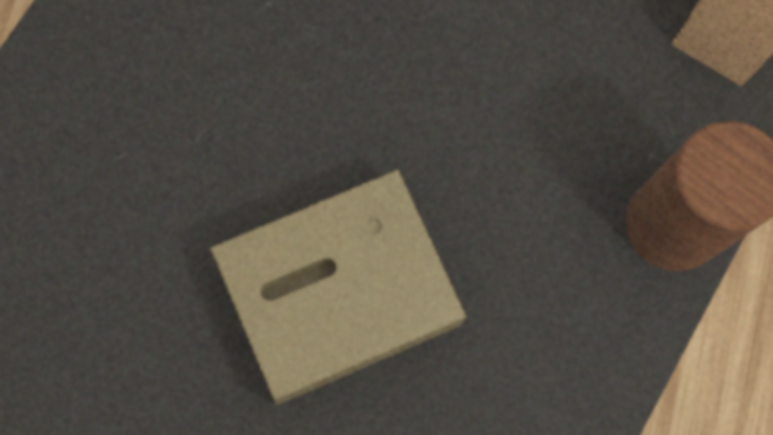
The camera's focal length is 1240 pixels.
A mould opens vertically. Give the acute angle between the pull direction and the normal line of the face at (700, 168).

0 degrees

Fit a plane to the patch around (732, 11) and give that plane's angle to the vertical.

0 degrees

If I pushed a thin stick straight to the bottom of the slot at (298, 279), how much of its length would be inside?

1.5 cm

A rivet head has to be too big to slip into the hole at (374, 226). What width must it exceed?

0.7 cm

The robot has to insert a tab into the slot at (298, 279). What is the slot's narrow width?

0.9 cm

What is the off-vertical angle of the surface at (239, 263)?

90 degrees

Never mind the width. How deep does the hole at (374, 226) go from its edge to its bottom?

0.3 cm

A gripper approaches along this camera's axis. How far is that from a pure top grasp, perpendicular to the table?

14 degrees

